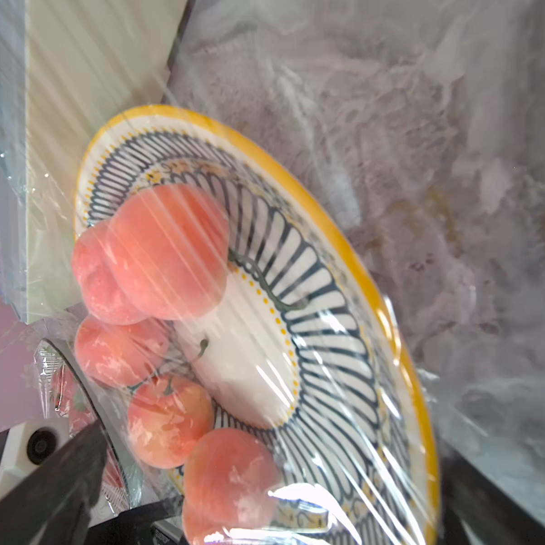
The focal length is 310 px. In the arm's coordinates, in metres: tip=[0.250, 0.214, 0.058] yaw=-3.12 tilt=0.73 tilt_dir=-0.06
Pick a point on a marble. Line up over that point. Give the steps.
Marble: pixel (478, 127)
Where the gripper would land: (316, 374)
Offset right in the image: about 0.031 m
Offset up in the image: about 0.083 m
Image right, in the arm's axes = (cos(yaw), sin(yaw)) = (cos(-3.12), sin(-3.12)) = (-1.000, -0.022)
Image up, in the arm's axes = (-sin(yaw), cos(yaw)) = (0.022, -1.000)
Move = offset right * image right + offset up * image up = 0.031 * (-1.000, -0.022) + 0.083 * (0.022, -1.000) = (-0.029, -0.084) m
New position = tip + move = (0.250, 0.214) + (-0.029, -0.084) = (0.221, 0.130) m
Length of the move = sqrt((-0.029)^2 + (-0.084)^2) = 0.089 m
Lined up before the move (within 0.02 m)? 0.089 >= 0.02, so no
